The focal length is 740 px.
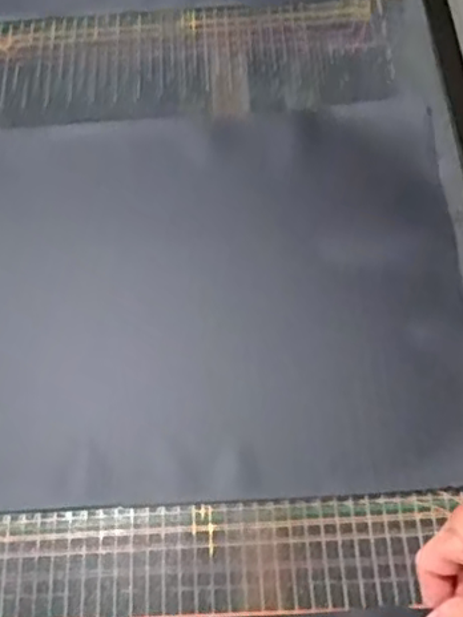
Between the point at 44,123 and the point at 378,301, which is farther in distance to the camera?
the point at 44,123

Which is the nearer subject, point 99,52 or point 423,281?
point 423,281

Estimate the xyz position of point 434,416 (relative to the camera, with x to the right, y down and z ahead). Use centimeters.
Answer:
(13.5, 7.2, 49.2)

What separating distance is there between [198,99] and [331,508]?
1.205ft

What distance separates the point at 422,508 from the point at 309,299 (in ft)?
0.56

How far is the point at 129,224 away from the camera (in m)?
0.57

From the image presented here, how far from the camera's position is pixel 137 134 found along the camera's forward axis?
621 millimetres

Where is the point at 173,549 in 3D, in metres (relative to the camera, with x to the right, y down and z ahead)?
(-0.036, 0.152, 0.460)

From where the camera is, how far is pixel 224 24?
688mm

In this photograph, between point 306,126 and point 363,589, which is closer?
point 363,589

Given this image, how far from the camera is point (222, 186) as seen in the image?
1.972 feet

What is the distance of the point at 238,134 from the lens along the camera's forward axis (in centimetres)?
62.6

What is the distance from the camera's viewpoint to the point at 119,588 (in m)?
0.45

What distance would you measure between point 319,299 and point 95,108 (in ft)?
0.90

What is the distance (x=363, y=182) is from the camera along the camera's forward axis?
594 mm

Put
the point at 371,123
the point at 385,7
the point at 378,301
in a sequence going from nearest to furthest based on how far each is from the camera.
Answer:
the point at 378,301
the point at 371,123
the point at 385,7

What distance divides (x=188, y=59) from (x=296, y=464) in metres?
0.39

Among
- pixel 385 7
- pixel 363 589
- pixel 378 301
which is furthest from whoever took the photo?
pixel 385 7

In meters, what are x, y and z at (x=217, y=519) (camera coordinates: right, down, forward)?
(-0.009, 0.134, 0.468)

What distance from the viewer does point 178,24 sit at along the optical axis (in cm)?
69.1

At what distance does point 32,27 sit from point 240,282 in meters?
0.33

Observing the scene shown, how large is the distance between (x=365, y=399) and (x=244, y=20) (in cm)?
38.3

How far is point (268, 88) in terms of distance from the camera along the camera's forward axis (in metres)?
0.65
